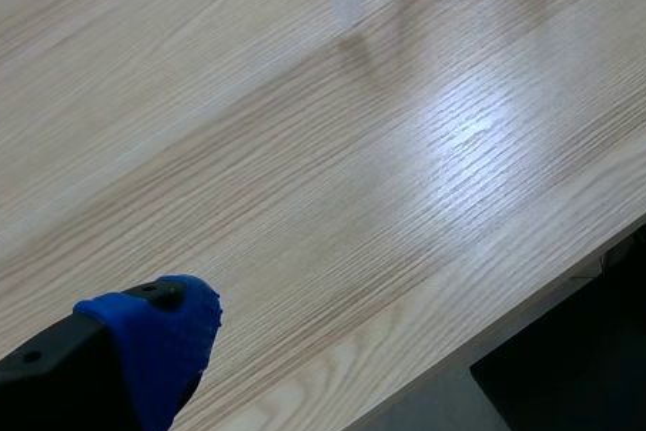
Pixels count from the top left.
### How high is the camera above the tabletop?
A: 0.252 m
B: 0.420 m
A

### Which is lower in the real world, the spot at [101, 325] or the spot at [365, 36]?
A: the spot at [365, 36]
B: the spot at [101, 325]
A

